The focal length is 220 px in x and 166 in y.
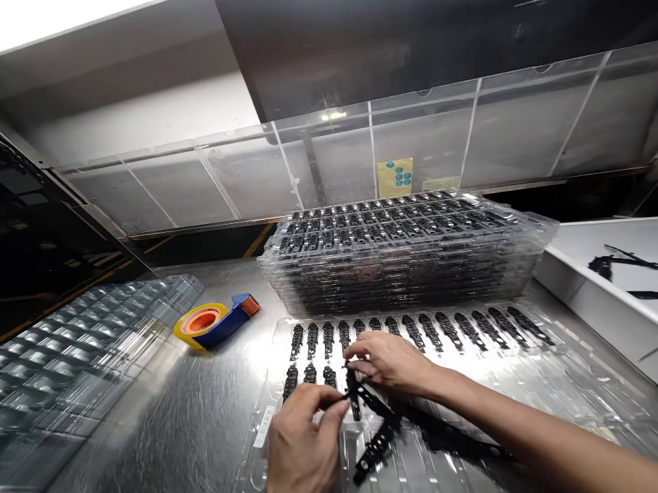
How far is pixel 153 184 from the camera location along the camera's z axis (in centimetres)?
60.5

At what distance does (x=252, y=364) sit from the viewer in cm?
37.8

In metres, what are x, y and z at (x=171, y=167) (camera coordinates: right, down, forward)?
(-0.432, -0.284, 0.570)

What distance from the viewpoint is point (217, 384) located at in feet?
1.172

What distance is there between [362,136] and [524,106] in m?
0.339

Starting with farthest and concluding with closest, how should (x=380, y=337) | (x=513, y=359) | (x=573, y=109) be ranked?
(x=573, y=109), (x=513, y=359), (x=380, y=337)

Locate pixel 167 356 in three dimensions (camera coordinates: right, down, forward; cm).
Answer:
(-36.9, 33.1, 46.6)

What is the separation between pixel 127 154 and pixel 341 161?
0.560 m

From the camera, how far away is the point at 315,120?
491 millimetres

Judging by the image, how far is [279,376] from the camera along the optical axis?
13.79 inches

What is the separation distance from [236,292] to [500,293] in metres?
0.625

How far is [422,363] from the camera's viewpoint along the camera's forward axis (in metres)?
0.265

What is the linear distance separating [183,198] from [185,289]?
36.2cm

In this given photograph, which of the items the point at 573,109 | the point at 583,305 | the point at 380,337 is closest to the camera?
the point at 380,337

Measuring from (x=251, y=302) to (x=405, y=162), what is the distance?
23.23 inches

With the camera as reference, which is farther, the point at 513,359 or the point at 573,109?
the point at 573,109

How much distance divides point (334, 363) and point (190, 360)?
293mm

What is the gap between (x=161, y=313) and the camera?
0.476 metres

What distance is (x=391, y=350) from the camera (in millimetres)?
277

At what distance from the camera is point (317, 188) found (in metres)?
0.614

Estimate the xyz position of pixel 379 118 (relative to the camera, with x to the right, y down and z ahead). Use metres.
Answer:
(0.111, -0.378, 0.493)

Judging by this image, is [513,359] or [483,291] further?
[483,291]

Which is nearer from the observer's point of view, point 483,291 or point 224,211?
point 483,291
